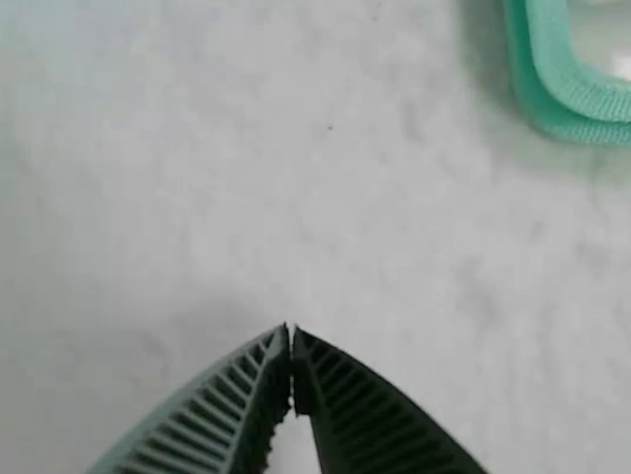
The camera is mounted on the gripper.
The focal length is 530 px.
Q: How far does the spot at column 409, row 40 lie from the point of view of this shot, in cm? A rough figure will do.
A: Around 20 cm.
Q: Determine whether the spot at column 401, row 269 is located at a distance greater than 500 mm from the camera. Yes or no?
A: no
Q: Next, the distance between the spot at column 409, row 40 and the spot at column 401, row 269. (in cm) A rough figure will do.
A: roughly 8 cm
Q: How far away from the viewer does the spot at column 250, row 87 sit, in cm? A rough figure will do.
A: Roughly 19 cm from the viewpoint.
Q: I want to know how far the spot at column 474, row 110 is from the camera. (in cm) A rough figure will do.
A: The spot at column 474, row 110 sits about 19 cm away.
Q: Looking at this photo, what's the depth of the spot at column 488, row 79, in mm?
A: Its depth is about 195 mm.
